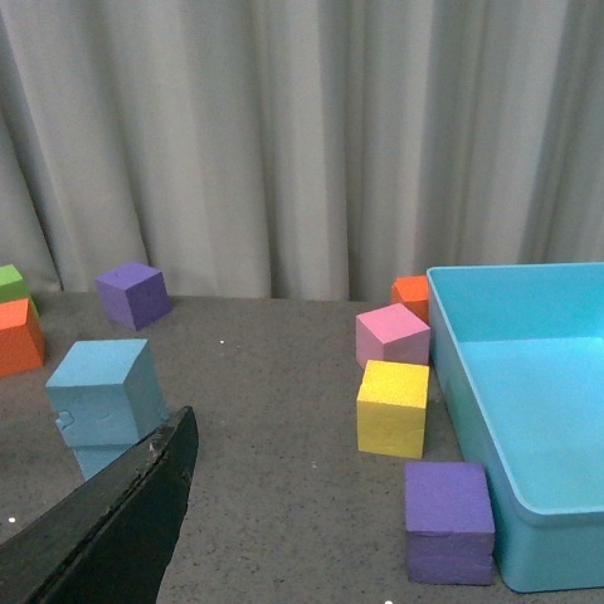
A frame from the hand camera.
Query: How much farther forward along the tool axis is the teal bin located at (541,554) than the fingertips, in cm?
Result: Approximately 12.0 centimeters
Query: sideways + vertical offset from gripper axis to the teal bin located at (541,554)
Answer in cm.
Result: Right 11.2 centimeters, then down 22.4 centimeters
